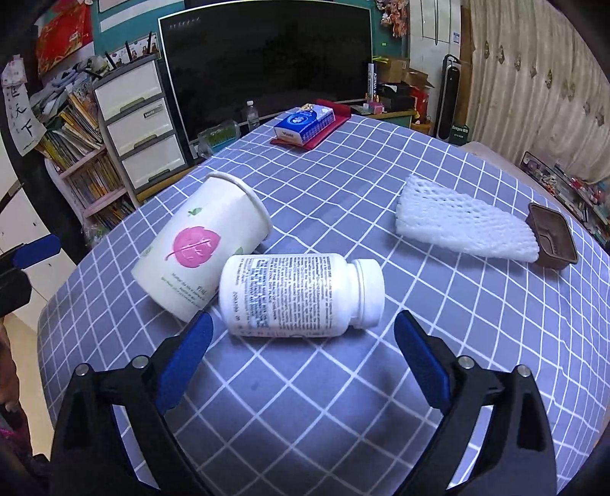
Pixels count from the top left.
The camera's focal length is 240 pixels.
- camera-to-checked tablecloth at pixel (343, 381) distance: 11.6 centimeters
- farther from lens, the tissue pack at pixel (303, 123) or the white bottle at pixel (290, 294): The tissue pack
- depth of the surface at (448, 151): 24.1 centimeters
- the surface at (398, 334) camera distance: 10.6 centimeters
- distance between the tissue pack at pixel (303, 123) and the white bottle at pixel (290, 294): 26.0 centimeters
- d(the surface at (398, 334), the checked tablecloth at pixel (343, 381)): 4.2 centimeters
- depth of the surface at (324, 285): 11.0 centimeters
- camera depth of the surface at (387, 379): 11.4 centimeters
